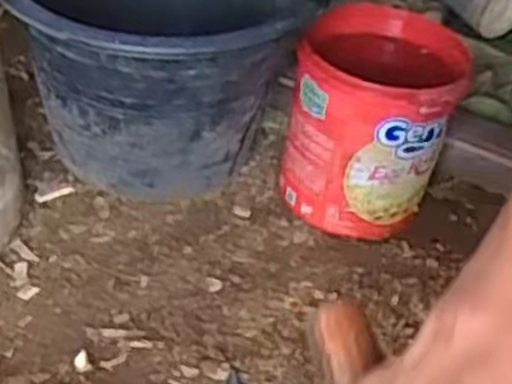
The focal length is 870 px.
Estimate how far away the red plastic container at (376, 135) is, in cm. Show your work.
Opposite edges: (406, 8), (315, 227)
Physical size ~ 20.9 cm
Size in the image = sqrt((406 - 315)**2 + (227 - 8)**2) = 237 px
Depth = focal length * physical size / size in the image = 870 * 20.9 / 237 = 76.7 cm
